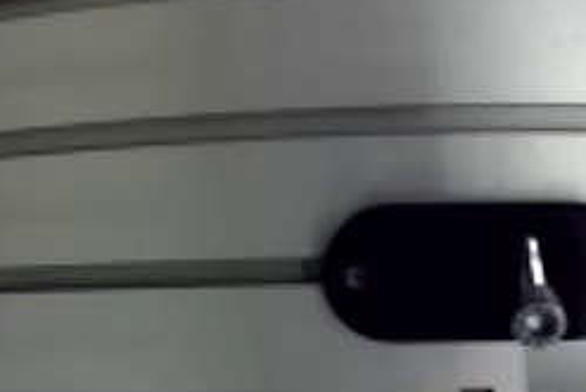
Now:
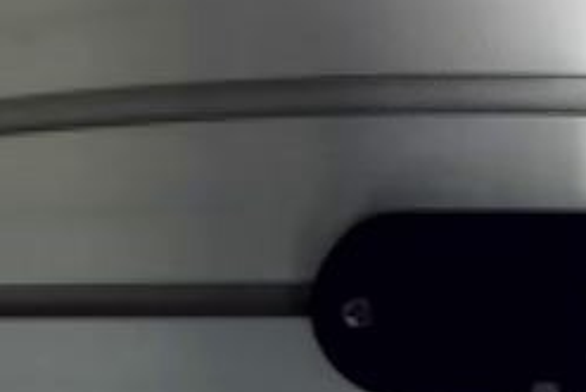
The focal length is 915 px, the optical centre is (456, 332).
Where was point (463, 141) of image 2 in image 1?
[427, 153]
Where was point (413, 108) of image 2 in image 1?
[391, 130]
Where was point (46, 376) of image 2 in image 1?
[110, 337]
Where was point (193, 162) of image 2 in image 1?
[229, 171]
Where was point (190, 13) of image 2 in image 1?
[227, 61]
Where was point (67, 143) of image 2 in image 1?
[133, 158]
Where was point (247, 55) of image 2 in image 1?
[269, 93]
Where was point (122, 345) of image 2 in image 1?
[172, 311]
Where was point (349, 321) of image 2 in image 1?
[351, 283]
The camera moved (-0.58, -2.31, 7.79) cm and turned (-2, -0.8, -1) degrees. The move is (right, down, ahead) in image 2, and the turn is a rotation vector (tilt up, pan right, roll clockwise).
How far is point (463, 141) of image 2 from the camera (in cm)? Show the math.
Same point in image 1: (427, 153)
Lens distortion: small
Without the rotation = (427, 153) rotated by (2, 0.8, 1) degrees = (443, 119)
Shift in y = 119 − 141 = -22 px
Pixels from centre = 119 − 332 = -213 px
Depth = (focal length × move down − pixels from centre × move ahead) ÷ shift = (915 × (-2.31) − (-213) × 7.79) ÷ (-22) = (-2113.65 − (-1659.27)) ÷ (-22) = -454.38 ÷ (-22) = 20.7 cm
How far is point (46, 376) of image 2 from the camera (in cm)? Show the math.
Same point in image 1: (110, 337)
Lens distortion: too large to triangulate
Estimated depth ≈ 23.3 cm
